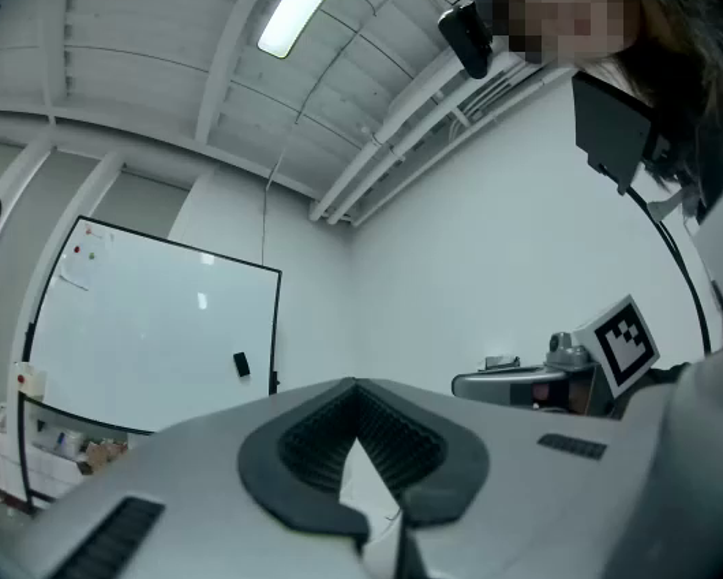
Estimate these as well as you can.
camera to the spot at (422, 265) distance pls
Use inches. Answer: 55.6 inches from the camera.
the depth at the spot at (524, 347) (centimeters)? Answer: About 81.7 centimeters from the camera.
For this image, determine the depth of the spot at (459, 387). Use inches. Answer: That's 6.4 inches.
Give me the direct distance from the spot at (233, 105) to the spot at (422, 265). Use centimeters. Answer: approx 191.4 centimeters
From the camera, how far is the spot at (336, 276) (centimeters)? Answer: The depth is 193.3 centimeters.
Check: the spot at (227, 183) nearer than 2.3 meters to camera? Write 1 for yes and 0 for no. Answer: 1
